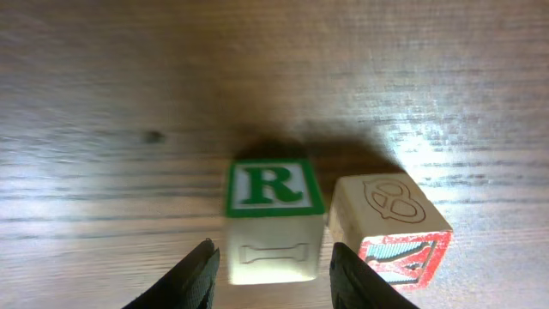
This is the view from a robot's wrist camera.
* **end effector aim correction toward the block at (275, 204):** right 0.1 inches and up 1.0 inches
